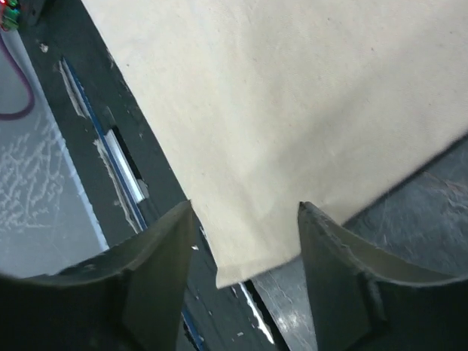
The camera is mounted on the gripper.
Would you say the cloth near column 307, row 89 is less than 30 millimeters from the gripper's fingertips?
no
